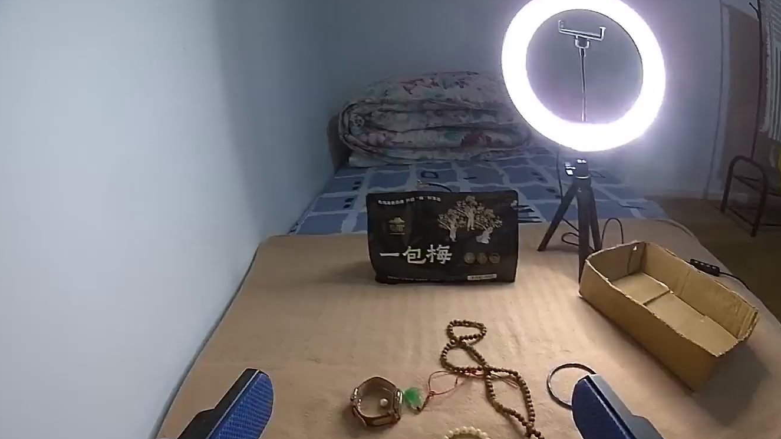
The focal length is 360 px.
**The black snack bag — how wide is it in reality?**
5.6 in

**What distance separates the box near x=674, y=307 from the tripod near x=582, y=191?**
9.6 in

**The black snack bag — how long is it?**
9.2 in

